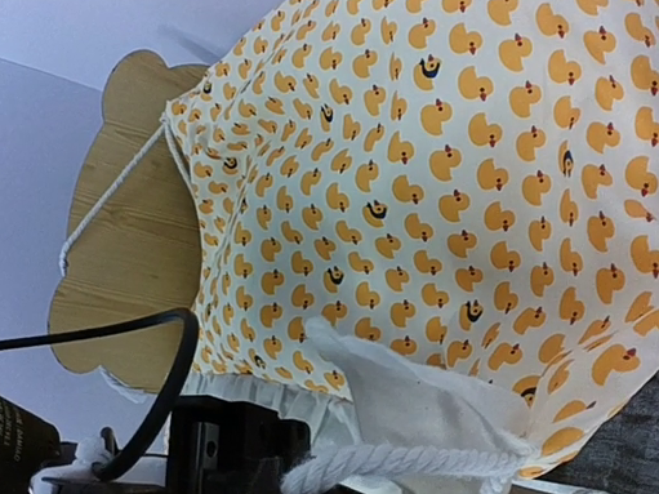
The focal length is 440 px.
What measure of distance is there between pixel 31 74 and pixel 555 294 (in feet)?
2.35

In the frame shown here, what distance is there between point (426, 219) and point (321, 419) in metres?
0.15

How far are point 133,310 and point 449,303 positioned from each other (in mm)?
320

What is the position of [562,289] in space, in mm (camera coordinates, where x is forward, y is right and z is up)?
(189, 110, -20)

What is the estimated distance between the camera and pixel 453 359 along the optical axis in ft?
0.78

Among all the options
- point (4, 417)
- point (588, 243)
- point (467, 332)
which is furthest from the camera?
point (467, 332)

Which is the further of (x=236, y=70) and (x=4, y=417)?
(x=236, y=70)

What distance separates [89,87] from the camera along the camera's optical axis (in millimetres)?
602

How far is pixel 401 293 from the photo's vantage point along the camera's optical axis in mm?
257

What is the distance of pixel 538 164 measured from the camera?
7.43 inches

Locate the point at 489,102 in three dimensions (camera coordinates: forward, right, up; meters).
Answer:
(0.187, 0.074, 0.066)

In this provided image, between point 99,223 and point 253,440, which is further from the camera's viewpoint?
point 99,223

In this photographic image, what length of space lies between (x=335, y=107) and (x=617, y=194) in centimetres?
16.4

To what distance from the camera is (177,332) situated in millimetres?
445

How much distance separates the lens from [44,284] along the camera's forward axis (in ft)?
1.79

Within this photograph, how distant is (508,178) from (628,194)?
0.196 ft

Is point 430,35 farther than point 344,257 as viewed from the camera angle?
No

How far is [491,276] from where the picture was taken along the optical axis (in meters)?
0.22

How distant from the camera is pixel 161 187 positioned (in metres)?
0.44

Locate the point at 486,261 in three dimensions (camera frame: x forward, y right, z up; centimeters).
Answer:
(22.0, 8.1, -0.7)

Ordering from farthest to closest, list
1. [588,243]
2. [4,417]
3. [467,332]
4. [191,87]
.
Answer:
1. [191,87]
2. [467,332]
3. [588,243]
4. [4,417]

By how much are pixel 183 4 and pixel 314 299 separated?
356mm

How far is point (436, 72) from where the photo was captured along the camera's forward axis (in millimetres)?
195
